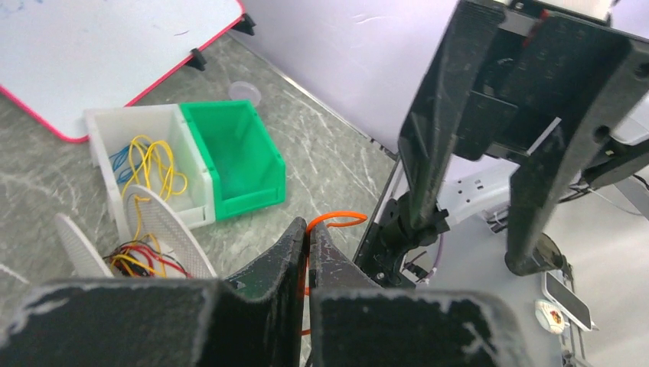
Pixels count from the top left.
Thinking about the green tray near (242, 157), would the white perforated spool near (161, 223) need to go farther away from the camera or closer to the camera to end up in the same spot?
farther

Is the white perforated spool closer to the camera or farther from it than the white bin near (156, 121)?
closer

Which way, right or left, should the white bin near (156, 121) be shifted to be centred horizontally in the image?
right

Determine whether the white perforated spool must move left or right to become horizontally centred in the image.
right

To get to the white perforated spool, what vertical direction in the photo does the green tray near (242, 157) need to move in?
down

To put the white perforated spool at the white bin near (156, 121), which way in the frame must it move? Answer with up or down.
up

